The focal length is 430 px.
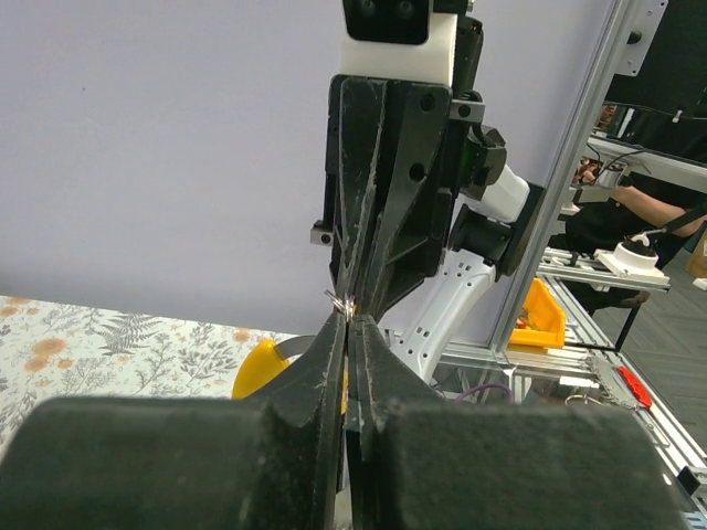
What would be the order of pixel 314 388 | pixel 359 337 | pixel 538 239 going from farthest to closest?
pixel 538 239, pixel 359 337, pixel 314 388

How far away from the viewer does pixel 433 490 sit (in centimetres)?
2.9

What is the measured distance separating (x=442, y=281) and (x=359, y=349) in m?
0.463

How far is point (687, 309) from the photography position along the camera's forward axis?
10.172 feet

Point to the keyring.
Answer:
[344, 304]

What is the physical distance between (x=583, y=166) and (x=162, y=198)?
0.853 m

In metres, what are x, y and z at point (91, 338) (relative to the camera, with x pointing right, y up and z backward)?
(-0.446, -0.113, -0.715)

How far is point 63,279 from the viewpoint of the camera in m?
0.819

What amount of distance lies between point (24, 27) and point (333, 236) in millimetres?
701

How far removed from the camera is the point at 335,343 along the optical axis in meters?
0.111

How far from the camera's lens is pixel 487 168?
1.102ft

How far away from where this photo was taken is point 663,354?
250.9 cm

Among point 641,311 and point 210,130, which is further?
point 641,311

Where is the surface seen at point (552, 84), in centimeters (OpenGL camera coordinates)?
(30.5, 28.9, -65.9)

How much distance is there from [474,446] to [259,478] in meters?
0.017

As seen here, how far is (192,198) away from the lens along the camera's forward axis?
74.6cm

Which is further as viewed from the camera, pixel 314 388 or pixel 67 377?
pixel 67 377

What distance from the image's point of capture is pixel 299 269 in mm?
811
